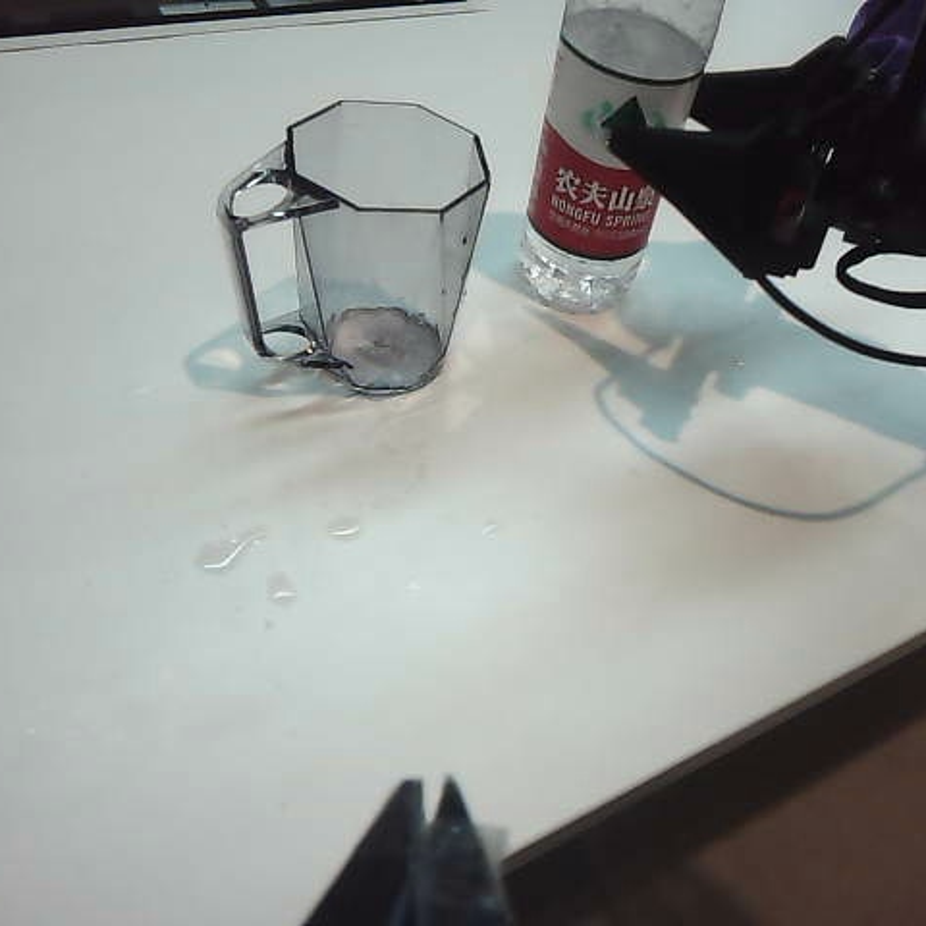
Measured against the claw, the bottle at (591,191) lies right.
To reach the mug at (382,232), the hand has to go left.
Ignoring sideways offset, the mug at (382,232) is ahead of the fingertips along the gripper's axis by 11 in.
